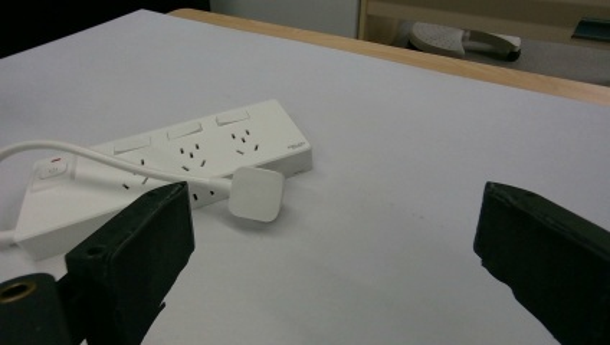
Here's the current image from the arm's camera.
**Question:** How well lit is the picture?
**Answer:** The lighting is fairly dim and the picture looks a little grainy, though the main objects are still easy to see.

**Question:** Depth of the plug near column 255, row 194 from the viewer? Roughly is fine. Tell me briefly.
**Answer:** Around 9 inches.

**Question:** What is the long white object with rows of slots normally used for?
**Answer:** It is used to supply mains power to several electrical devices at once.

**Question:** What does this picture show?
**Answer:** A white power strip and a white plug on a cable lie on a pale tabletop, with two dark gripper fingers in the foreground.

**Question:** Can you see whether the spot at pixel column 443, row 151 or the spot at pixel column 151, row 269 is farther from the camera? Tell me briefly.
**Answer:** The spot at pixel column 443, row 151 is the farther one.

